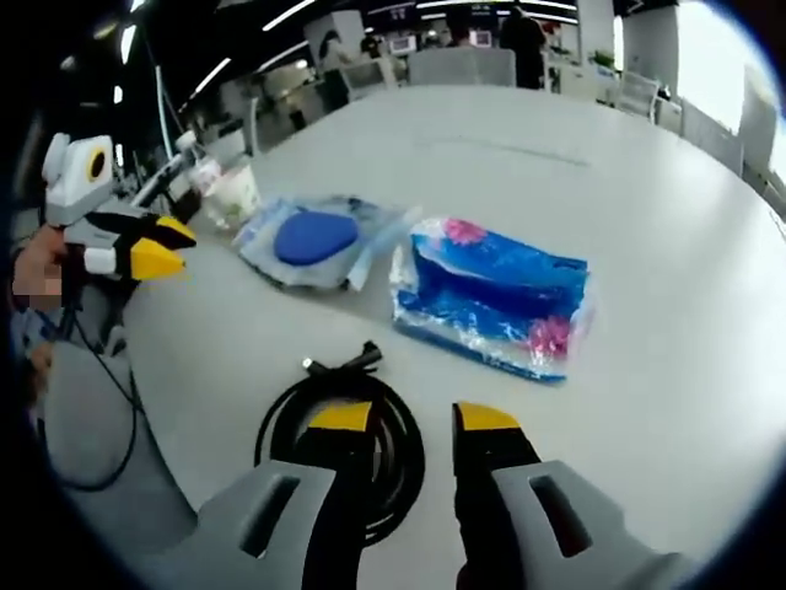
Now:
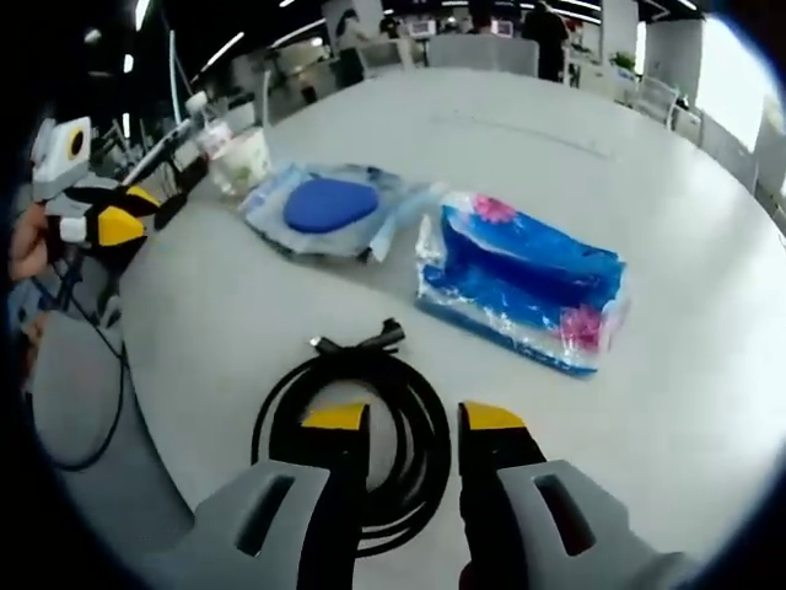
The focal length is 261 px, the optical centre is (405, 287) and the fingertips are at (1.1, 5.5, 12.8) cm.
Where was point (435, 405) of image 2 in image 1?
[409, 420]
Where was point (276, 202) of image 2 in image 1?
[267, 236]
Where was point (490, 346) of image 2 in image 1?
[462, 361]
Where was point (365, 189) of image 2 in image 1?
[346, 221]
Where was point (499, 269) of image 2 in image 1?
[468, 290]
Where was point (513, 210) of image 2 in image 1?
[484, 231]
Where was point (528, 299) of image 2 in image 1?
[497, 315]
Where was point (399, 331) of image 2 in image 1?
[377, 352]
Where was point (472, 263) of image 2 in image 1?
[443, 286]
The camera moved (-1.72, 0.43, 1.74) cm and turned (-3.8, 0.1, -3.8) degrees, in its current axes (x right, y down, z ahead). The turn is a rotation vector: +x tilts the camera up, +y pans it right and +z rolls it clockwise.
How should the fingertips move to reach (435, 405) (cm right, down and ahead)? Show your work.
Match in image 1: (409, 420)
Lens distortion: too large to triangulate
Estimated depth ≈ 12.0 cm
Right of the camera ≈ 1.5 cm
Down from the camera ≈ 5.9 cm
Offset = (right, down, depth) − fingertips = (1.5, 5.9, 12.0) − (1.1, 5.5, 12.8) = (0.4, 0.4, -0.8) cm
Would closing now pinch that exact spot? yes
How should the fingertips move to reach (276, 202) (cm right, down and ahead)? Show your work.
Match in image 1: (267, 236)
Lens distortion: too large to triangulate
Estimated depth ≈ 26.0 cm
Right of the camera ≈ -14.7 cm
Down from the camera ≈ -9.8 cm
Offset = (right, down, depth) − fingertips = (-14.7, -9.8, 26.0) − (1.1, 5.5, 12.8) = (-15.8, -15.3, 13.2) cm
Would closing now pinch that exact spot? no
